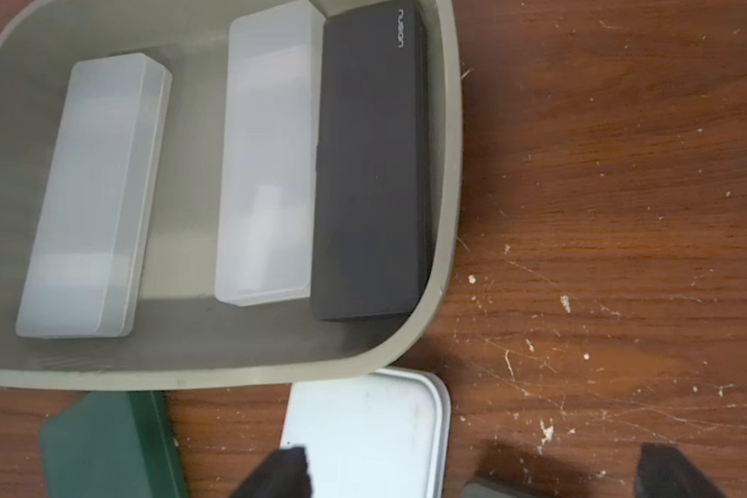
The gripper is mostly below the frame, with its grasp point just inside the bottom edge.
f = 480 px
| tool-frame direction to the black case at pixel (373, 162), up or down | down |
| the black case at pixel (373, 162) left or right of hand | left |
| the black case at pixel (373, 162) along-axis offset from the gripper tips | 215 mm |
